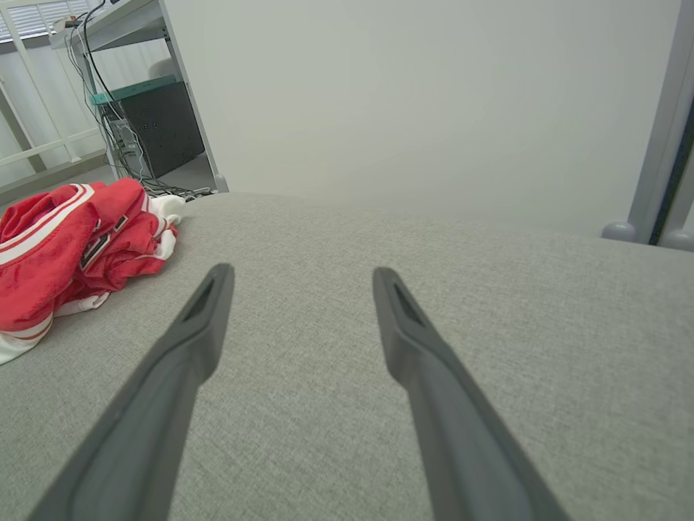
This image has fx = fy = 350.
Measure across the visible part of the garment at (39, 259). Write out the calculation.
Actual size: about 12.0 cm
Edge pixels: (8, 207), (72, 314)
Apparent size = sqrt((72 - 8)^2 + (314 - 207)^2) = 125 px
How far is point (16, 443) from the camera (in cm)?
22.3
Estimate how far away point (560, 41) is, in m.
0.45
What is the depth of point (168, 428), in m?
0.06
